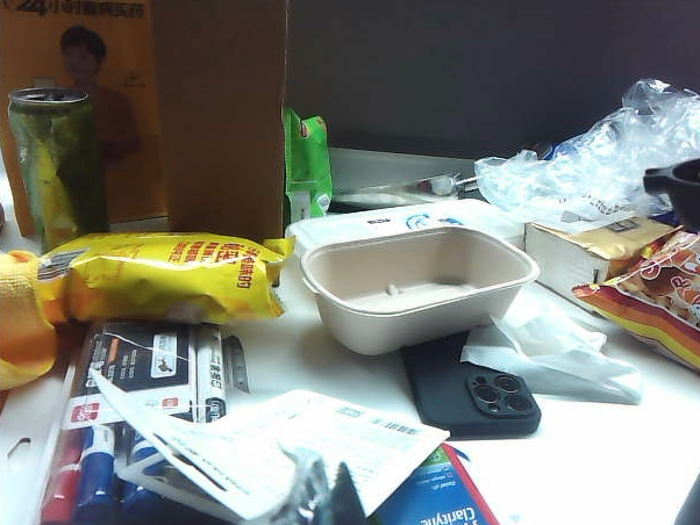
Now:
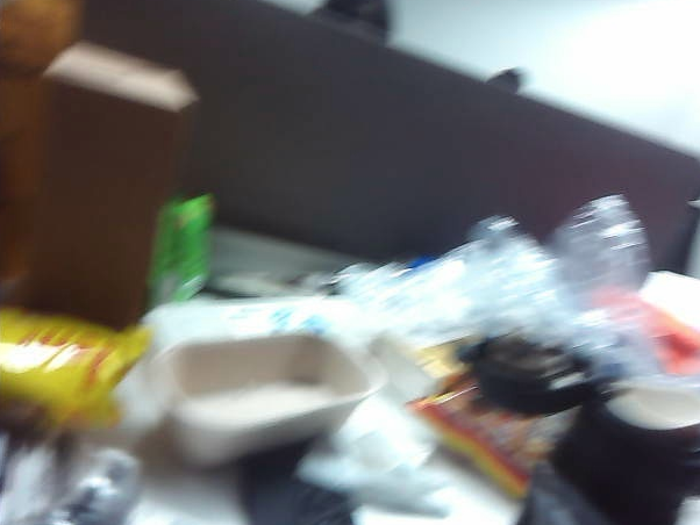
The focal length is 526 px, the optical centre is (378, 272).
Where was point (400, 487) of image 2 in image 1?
[579, 371]
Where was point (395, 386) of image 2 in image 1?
[551, 279]
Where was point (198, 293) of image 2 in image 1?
[327, 211]
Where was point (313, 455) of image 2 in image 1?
[475, 345]
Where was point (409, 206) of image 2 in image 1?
[541, 89]
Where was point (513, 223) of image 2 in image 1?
[668, 90]
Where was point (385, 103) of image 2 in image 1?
out of view
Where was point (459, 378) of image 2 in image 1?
[630, 259]
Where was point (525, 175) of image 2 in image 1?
[679, 28]
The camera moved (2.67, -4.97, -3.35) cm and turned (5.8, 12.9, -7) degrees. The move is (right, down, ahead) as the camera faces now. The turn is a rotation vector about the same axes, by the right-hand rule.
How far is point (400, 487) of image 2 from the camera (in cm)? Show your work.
In image 1: (579, 371)
Lens distortion: small
Without the rotation = (579, 371) rotated by (-5.8, -12.9, 7) degrees = (440, 437)
Disparity in y = 437 - 487 = -50 px
Pixels from centre = 437 - 272 = 165 px
Depth = (focal length · move down - pixels from centre · move ahead) / disparity = (526 · (-4.97) - 165 · (-3.35)) / (-50) = (-2614.22 - (-552.75)) / (-50) = -2061.47 / (-50) = 41.2 cm
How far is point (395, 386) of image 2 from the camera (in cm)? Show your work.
In image 1: (551, 279)
Lens distortion: small
Without the rotation = (551, 279) rotated by (-5.8, -12.9, 7) degrees = (423, 344)
Disparity in y = 344 - 386 = -42 px
Pixels from centre = 344 - 272 = 72 px
Depth = (focal length · move down - pixels from centre · move ahead) / disparity = (526 · (-4.97) - 72 · (-3.35)) / (-42) = (-2614.22 - (-241.2)) / (-42) = -2373.02 / (-42) = 56.5 cm
